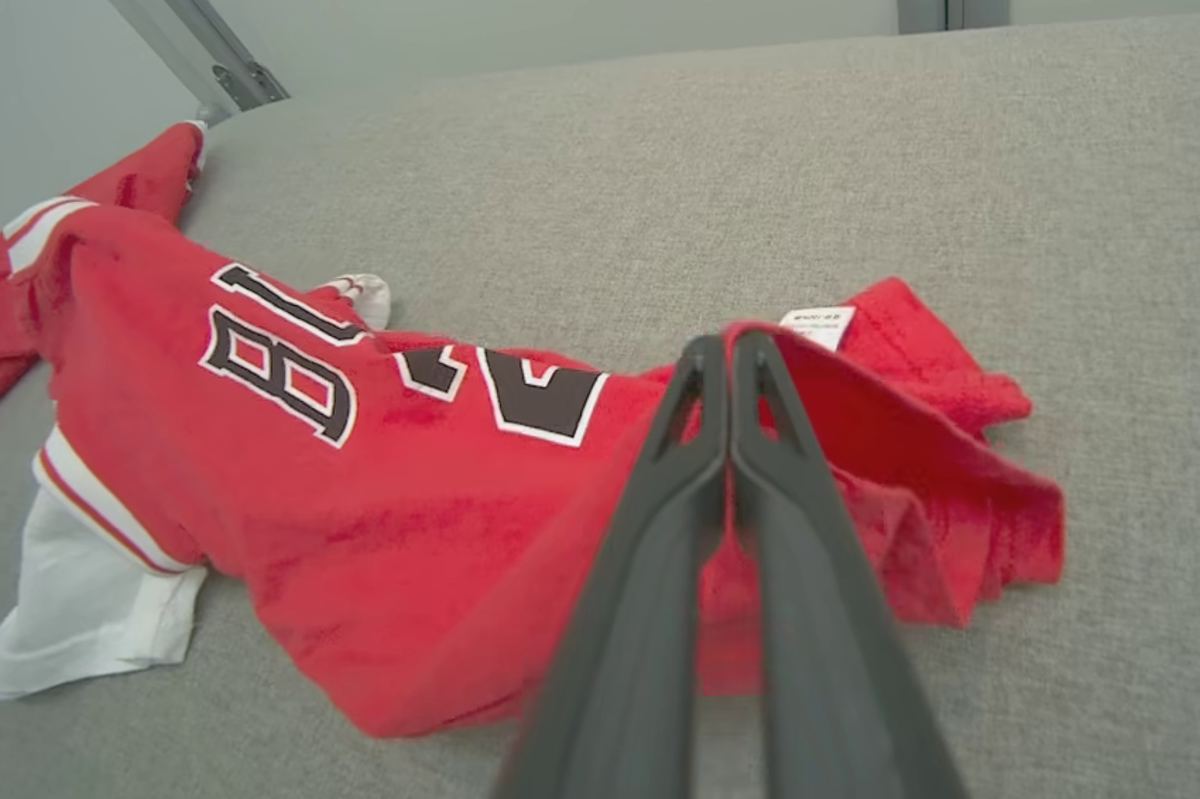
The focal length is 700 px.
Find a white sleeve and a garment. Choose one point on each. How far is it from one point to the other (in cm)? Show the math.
White sleeve: pixel (103, 616), depth ≈ 25.7 cm
Garment: pixel (342, 460), depth ≈ 22.3 cm
Offset in the image plane ≈ 13.3 cm
Depth offset = 25.7 - 22.3 = 3.4 cm
Total distance = √(offset in the image plane² + depth offset²) = √(13.3² + 3.4²) = 13.7 cm
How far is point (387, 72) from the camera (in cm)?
99.2
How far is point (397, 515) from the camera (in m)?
0.20
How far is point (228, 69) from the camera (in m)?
1.01
